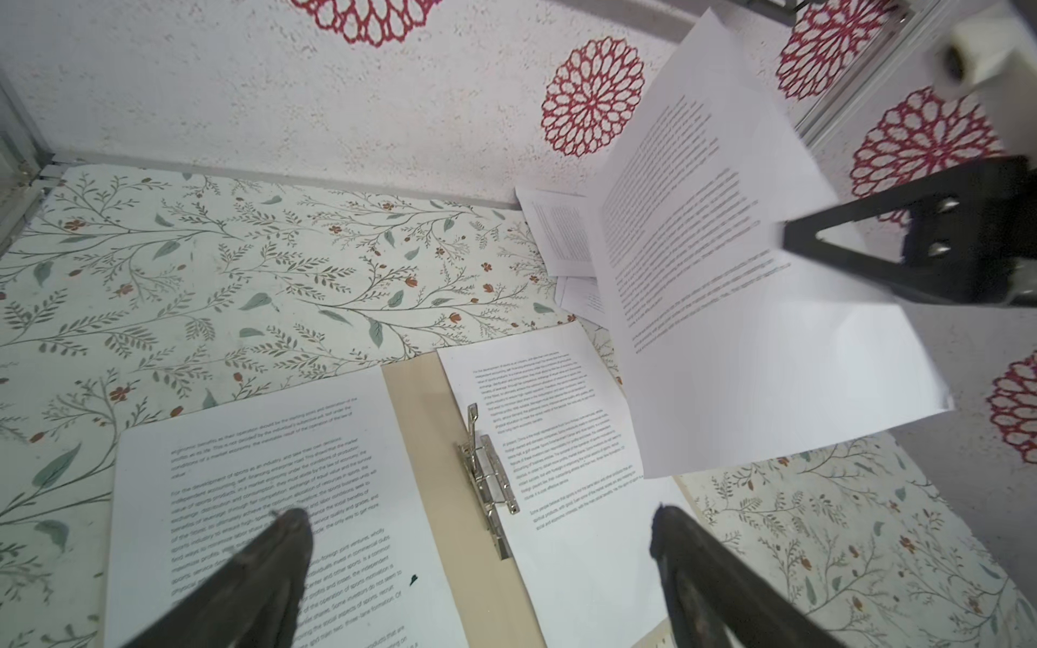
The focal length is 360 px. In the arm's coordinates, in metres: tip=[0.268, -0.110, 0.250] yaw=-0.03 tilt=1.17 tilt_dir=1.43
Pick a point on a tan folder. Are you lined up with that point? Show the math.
Tan folder: pixel (491, 599)
Going straight down, the gripper lands at: (400, 606)
Offset right in the image ≈ 0.072 m
Offset up in the image ≈ 0.005 m
Image right, in the arm's axes = (cos(yaw), sin(yaw)) = (cos(-0.03), sin(-0.03)) = (1.000, -0.030)
Image up, in the arm's axes = (-sin(yaw), cos(yaw)) = (0.030, 1.000)
Move = offset right × image right + offset up × image up = 0.072 × (1.000, -0.030) + 0.005 × (0.030, 1.000) = (0.072, 0.003) m
Goal = tip + move = (0.268, -0.110) + (0.072, 0.003) = (0.340, -0.107) m
Distance to move = √(0.072² + 0.003²) = 0.072 m
Lined up (within 0.02 m)? 0.072 ≥ 0.02, so no
